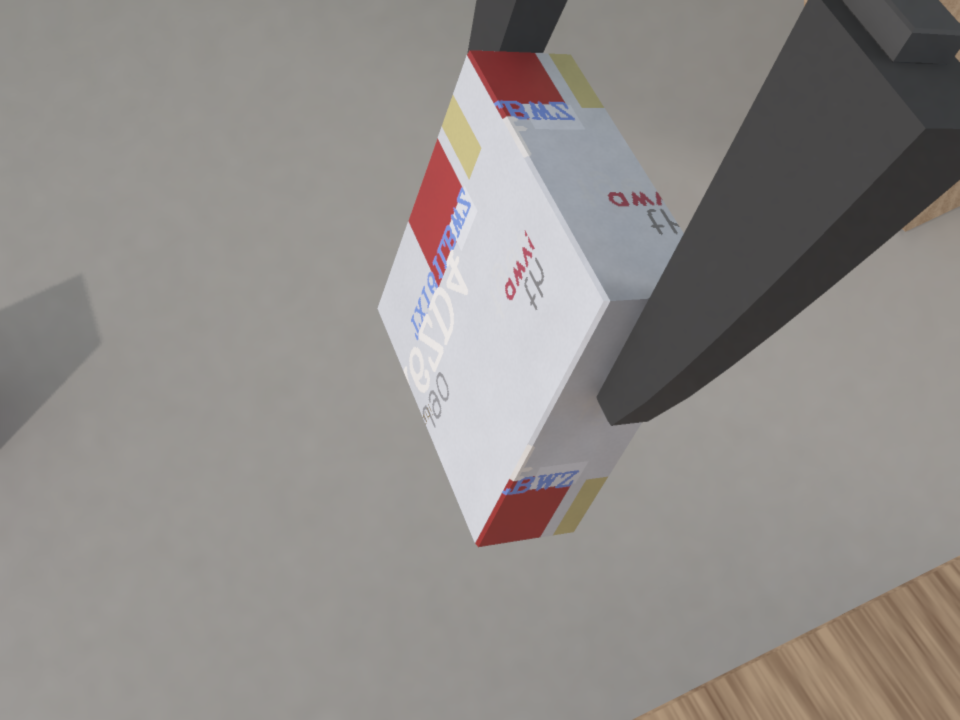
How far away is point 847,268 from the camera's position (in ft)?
0.682

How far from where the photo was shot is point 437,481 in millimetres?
1284

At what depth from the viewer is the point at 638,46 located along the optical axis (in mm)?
1642

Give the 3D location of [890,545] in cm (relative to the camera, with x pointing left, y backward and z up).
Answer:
(-37.0, -113.4, -16.7)

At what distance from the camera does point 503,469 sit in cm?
28.0

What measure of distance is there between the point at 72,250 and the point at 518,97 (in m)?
1.463

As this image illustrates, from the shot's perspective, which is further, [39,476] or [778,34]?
[778,34]

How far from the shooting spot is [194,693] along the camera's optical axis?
3.914ft

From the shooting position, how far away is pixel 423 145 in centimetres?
161.2

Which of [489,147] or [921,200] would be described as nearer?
[921,200]

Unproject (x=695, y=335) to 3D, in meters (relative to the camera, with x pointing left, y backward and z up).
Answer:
(-0.039, -0.226, 0.004)

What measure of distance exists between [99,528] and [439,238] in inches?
44.57

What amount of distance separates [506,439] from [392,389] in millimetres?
1099

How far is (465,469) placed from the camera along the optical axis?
297mm

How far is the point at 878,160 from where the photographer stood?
0.180 m

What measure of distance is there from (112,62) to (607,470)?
69.20 inches

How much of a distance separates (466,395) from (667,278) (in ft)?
0.248

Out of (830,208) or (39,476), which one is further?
(39,476)

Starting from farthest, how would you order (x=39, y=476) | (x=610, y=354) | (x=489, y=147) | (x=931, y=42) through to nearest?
(x=39, y=476)
(x=489, y=147)
(x=610, y=354)
(x=931, y=42)

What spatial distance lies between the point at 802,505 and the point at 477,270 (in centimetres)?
95.7

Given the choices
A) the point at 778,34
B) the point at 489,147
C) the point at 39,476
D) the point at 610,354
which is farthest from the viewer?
the point at 778,34

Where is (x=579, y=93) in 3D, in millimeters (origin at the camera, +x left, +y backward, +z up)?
(-22, -283, 60)

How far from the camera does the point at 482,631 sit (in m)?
1.168
